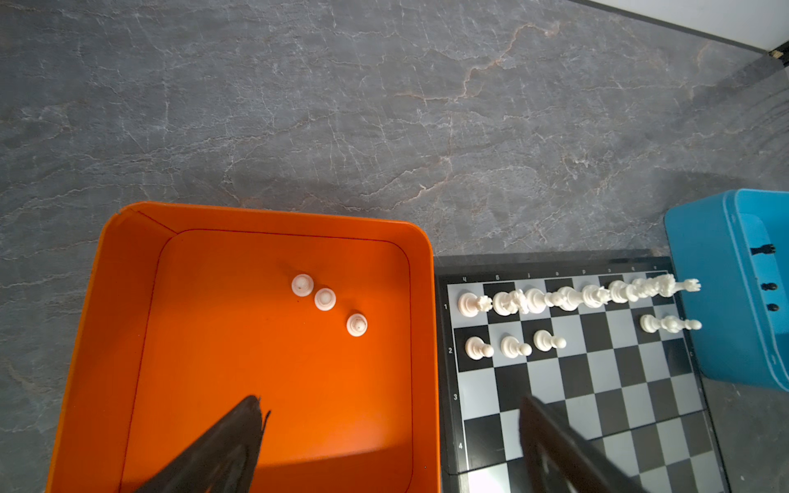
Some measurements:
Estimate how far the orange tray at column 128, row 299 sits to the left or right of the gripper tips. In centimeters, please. Left 15.3 centimeters
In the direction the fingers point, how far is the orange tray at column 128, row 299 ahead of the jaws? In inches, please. ~2.9 inches
